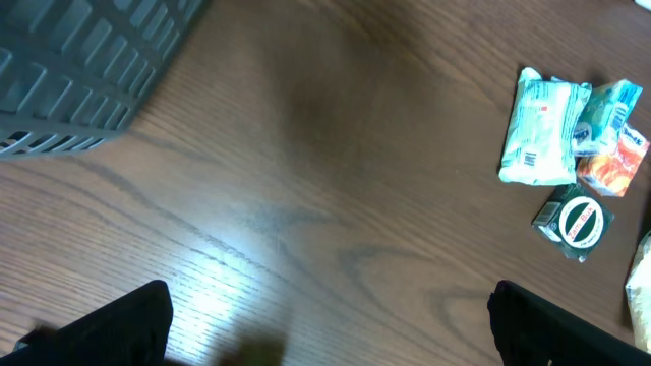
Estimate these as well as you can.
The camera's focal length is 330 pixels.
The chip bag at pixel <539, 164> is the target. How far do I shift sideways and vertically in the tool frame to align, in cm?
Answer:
Right 22.2 centimeters; down 6.1 centimeters
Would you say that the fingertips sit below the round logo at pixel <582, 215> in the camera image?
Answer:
Yes
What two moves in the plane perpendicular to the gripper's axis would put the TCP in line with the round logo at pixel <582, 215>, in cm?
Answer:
Right 27.7 centimeters; down 11.5 centimeters
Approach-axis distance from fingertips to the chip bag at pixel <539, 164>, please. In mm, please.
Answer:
248 millimeters
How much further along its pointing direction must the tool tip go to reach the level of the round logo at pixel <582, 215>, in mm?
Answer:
236 millimeters
